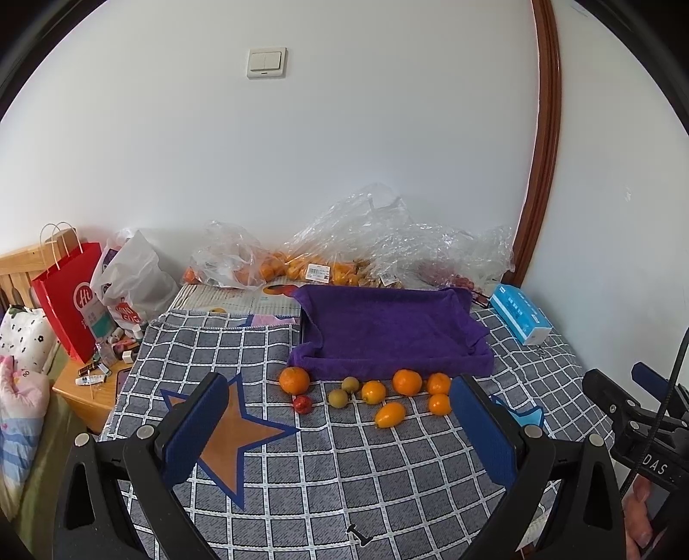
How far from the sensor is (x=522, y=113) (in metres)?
0.49

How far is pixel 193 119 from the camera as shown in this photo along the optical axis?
451 mm

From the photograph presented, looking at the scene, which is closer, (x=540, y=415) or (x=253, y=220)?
(x=540, y=415)

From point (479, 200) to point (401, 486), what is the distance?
716 mm

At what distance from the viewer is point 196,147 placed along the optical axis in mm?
491

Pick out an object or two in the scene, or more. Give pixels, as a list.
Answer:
- wall switch (265, 62)
- red paper bag (69, 297)

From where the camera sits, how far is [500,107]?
0.49 m

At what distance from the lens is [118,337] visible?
565mm

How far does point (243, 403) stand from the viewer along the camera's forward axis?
318 millimetres

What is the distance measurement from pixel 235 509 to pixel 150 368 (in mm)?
257

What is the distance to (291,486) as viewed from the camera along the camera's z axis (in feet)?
0.77

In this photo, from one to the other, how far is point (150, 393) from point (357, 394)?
306 mm

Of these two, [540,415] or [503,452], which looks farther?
[540,415]

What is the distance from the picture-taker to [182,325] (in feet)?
1.41

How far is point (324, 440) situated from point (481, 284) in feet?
1.91

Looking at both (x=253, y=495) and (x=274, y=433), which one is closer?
(x=253, y=495)

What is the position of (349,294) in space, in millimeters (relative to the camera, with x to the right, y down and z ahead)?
(20, -10, 535)

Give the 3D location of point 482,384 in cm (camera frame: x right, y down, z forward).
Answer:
(24.1, 14.5, 38.4)
